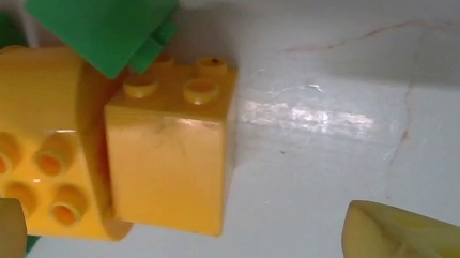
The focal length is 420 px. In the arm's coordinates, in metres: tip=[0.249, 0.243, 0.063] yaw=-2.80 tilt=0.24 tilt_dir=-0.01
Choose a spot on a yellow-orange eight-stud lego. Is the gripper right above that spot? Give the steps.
Yellow-orange eight-stud lego: at (170, 119)
Spot straight below the gripper: (198, 179)
Offset right in the image ~ -0.008 m
Offset up in the image ~ 0.017 m
Image right, in the arm's axes = (cos(yaw), sin(yaw)) = (cos(-2.80), sin(-2.80)) = (-0.942, -0.335)
Image up, in the arm's axes = (-sin(yaw), cos(yaw)) = (0.335, -0.942)
Move = offset right * image right + offset up * image up = -0.008 * (-0.942, -0.335) + 0.017 * (0.335, -0.942) = (0.013, -0.013) m
Target = tip + move = (0.249, 0.243) + (0.013, -0.013) = (0.262, 0.230) m
Distance to move = sqrt(0.013**2 + (-0.013)**2) = 0.018 m
Lined up (within 0.02 m)? 0.018 < 0.02, so yes
